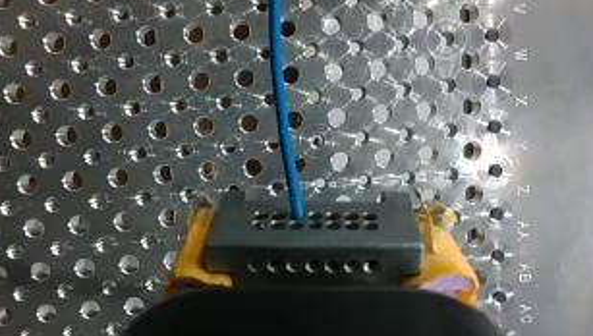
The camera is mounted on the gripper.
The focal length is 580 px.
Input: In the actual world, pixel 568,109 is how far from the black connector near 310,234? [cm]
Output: Roughly 18.8 cm in a straight line.
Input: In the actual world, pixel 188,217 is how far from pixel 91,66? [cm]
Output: Roughly 7.7 cm in a straight line.
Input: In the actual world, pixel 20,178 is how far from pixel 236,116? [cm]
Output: Roughly 10.0 cm in a straight line.
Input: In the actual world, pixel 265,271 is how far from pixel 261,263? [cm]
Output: Roughly 0.2 cm in a straight line.
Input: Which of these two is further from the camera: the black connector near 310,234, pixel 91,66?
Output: Pixel 91,66 is more distant.
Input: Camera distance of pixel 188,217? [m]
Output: Roughly 0.264 m from the viewpoint.
